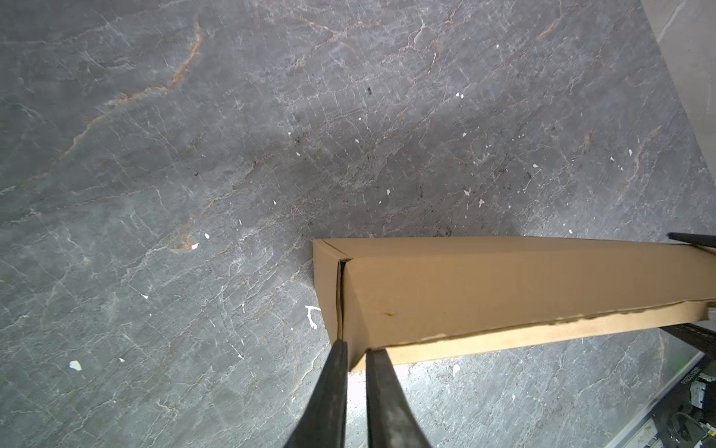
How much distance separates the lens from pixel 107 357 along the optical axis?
0.225m

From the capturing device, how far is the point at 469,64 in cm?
35.9

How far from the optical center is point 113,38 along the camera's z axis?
253 mm

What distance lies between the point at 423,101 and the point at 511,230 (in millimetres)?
203

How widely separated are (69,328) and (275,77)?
0.296 m

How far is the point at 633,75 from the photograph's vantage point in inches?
17.64

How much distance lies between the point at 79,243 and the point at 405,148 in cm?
34.4

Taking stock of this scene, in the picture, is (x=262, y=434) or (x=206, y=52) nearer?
(x=262, y=434)

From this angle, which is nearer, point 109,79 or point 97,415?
point 97,415

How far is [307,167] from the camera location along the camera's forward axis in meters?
0.286

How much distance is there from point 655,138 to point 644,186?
9.5cm

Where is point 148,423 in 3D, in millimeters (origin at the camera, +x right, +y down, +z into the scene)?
(-189, 179, 227)

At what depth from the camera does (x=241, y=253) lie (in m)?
0.260

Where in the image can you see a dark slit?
(341, 290)

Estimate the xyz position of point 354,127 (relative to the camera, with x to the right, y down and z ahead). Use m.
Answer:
(-0.003, -0.097, 0.306)

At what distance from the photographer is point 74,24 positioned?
0.808ft

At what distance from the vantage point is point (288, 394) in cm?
25.7

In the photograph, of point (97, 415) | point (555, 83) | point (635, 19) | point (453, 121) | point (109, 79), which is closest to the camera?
point (97, 415)
